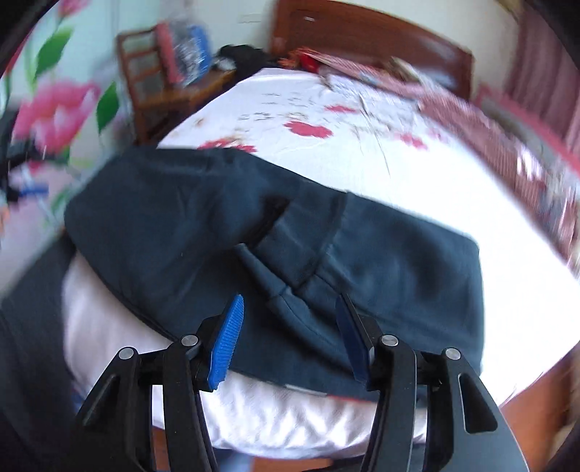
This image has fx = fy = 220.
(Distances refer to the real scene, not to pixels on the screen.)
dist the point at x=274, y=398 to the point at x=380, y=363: 14.3 cm
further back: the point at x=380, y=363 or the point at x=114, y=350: The point at x=114, y=350
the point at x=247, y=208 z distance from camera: 24.6 cm
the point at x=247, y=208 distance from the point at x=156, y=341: 17.4 cm
